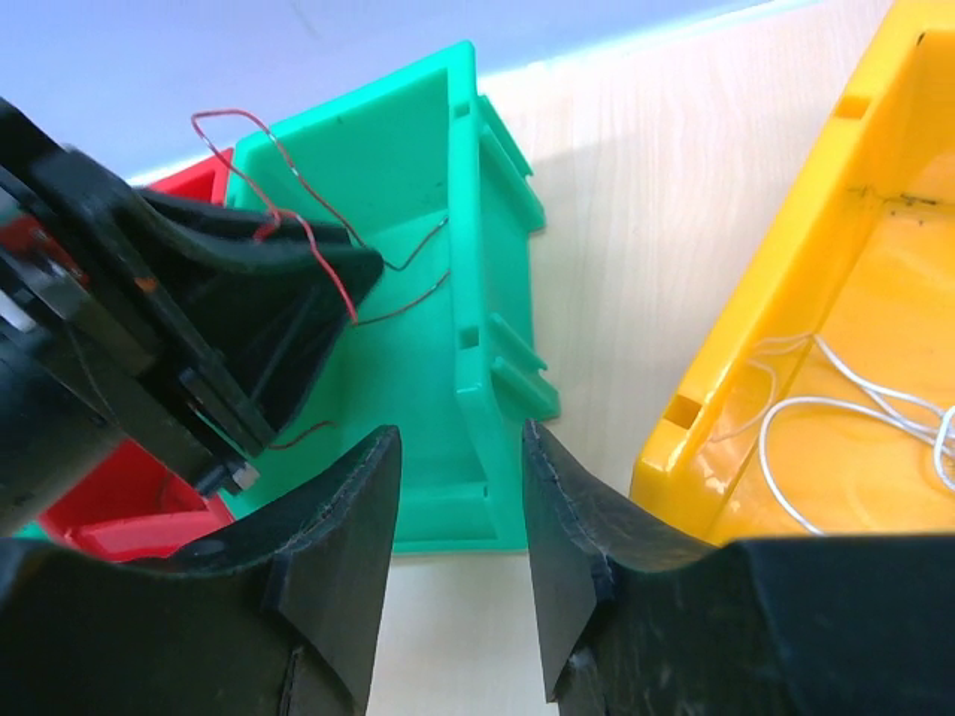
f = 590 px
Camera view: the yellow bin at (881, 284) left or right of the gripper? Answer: Right
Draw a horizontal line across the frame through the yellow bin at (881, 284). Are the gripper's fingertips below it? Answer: Yes
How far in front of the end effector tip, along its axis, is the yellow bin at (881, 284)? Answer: About 63 mm
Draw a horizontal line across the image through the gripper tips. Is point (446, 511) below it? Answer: Yes
